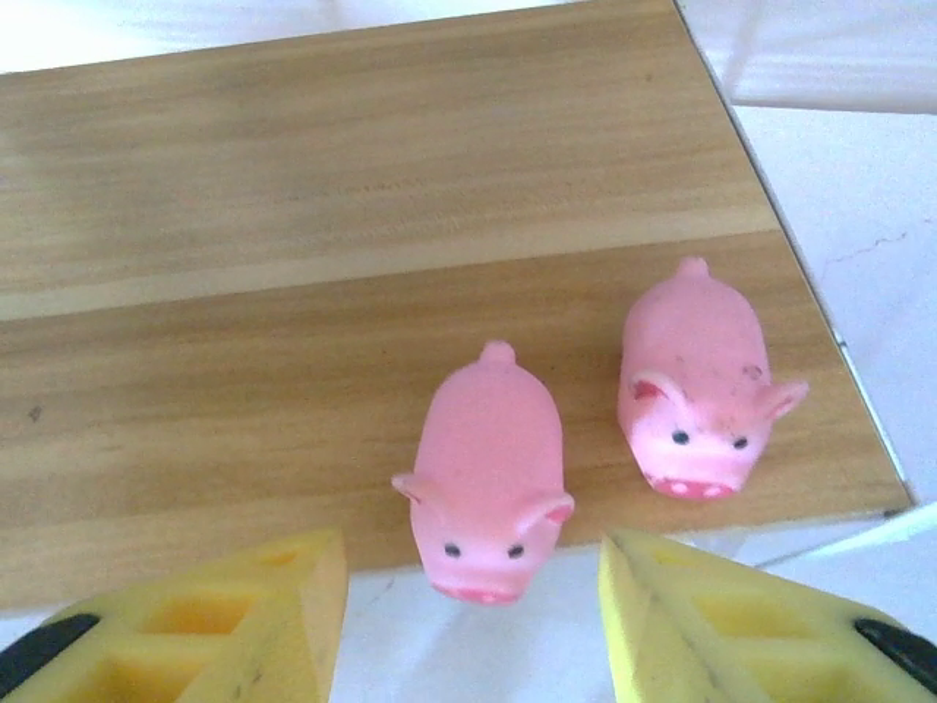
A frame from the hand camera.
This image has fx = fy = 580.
the pink pig located at (491, 469) measured width: 3.3 cm
farther item, the pink pig located at (491, 469) vs the shelf located at (293, 191): the shelf
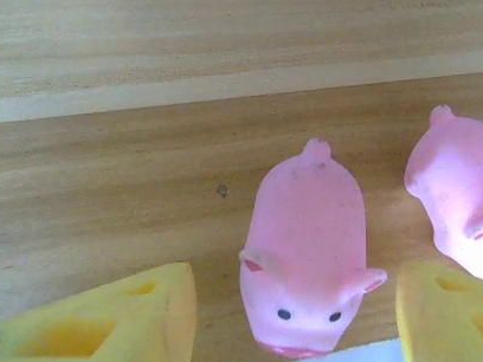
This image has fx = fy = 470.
the pig located at (306, 238) measured width: 3.1 cm
farther item, the shelf located at (145, 7) vs the pig located at (306, 238): the shelf
